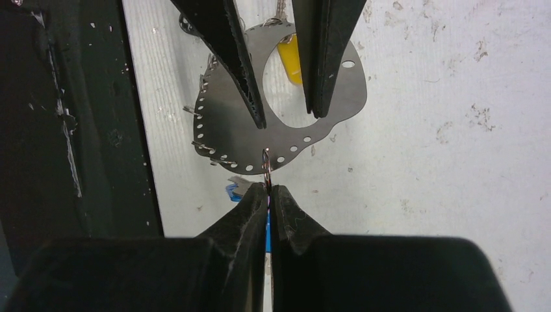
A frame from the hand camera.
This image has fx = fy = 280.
- Tell me: the point at x=275, y=192 or the point at x=547, y=156, which is nearer the camera?
- The point at x=275, y=192
- Depth to the point at x=521, y=262, please. Round it.
- 13in
- Range to the point at x=402, y=136? Round it.
- 12in
- What's the depth to the point at x=185, y=129? Round it.
- 11in
- What's the depth to the point at x=145, y=36? Round it.
- 10in
- depth from camera for the point at x=110, y=231
Round it.
- 11in
- how far is the point at x=402, y=136 from the point at x=145, y=36 in real life
Round it.
- 11in
- Please compute the straight-line distance between the point at x=185, y=129 and the point at x=547, y=156. Round it.
- 16in
